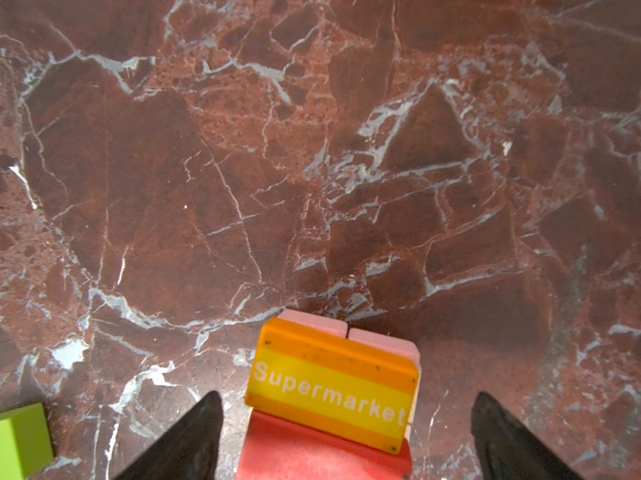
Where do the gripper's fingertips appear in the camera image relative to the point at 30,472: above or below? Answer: In the camera image, the gripper's fingertips are above the point at 30,472.
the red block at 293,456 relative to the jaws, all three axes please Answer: About 17 millimeters to the left, 18 millimeters down and 6 millimeters back.
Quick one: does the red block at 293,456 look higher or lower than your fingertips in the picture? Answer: In the picture, the red block at 293,456 appears lower than the fingertips.
